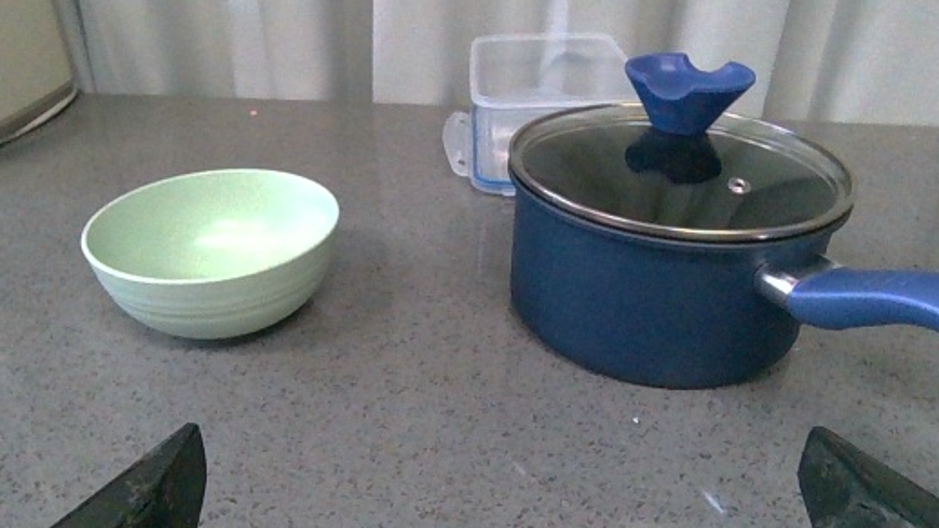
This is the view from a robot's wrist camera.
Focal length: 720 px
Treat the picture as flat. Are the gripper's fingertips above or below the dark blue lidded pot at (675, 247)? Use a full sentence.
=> The gripper's fingertips appear below the dark blue lidded pot at (675, 247) in the picture.
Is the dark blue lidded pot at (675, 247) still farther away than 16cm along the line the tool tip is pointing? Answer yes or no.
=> yes
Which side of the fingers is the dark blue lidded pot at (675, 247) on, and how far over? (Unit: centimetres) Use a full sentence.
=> To line the gripper up with the dark blue lidded pot at (675, 247), it needs to move 9.5cm right.
